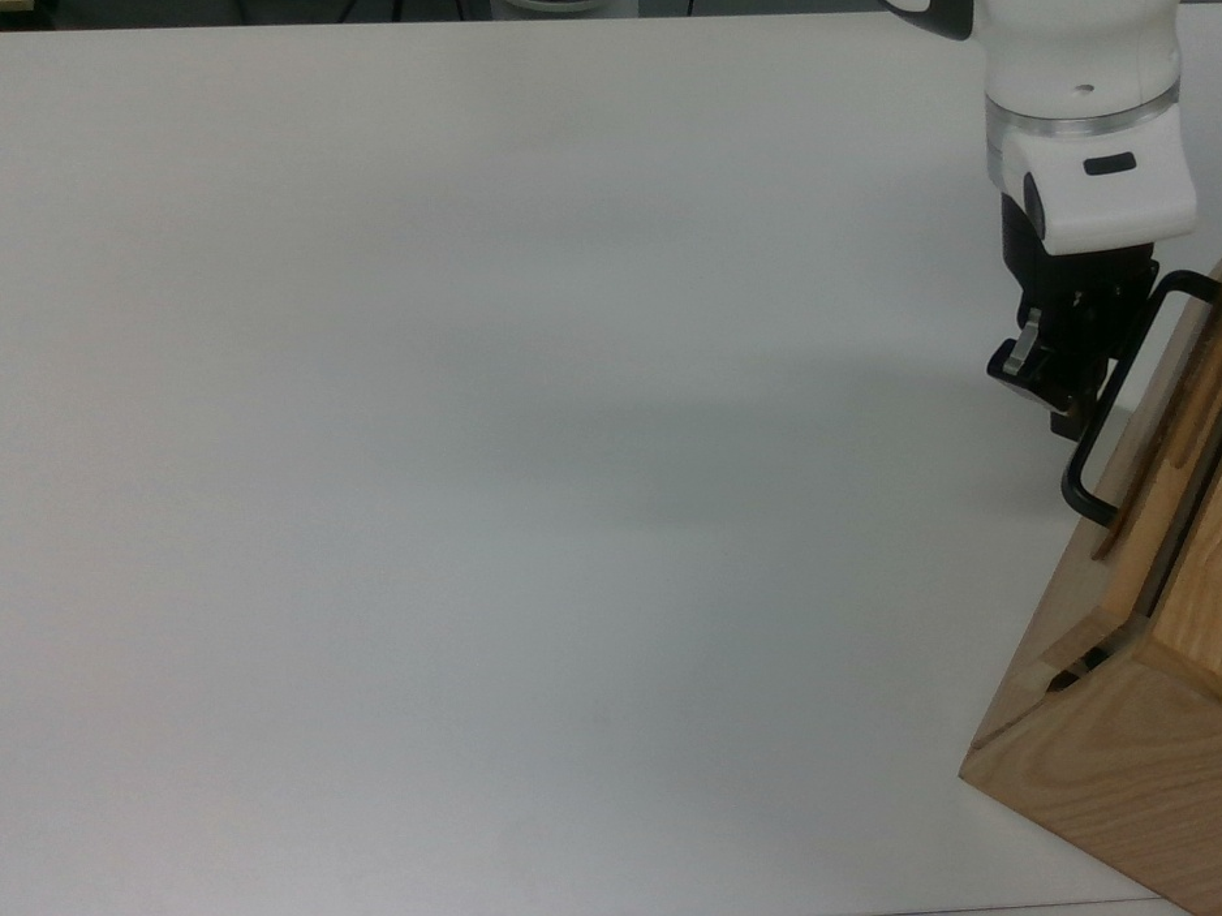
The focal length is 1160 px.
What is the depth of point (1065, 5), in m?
0.49
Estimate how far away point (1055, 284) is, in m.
0.59
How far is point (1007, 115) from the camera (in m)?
0.54
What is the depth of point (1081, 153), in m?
0.52
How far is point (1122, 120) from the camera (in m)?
0.52
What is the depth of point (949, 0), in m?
0.54
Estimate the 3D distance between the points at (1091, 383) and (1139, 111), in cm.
19.5
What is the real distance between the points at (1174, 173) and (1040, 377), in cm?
14.0
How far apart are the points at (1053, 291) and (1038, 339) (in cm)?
3.1
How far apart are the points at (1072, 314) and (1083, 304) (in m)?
0.009
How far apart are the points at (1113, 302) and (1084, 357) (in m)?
0.03
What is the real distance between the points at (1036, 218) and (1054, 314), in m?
0.09
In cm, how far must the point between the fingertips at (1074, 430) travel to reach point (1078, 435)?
1.1
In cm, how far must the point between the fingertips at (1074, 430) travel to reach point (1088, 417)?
2.1
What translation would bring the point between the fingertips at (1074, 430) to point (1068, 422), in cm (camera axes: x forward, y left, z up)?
-2.1, 1.1, 0.4
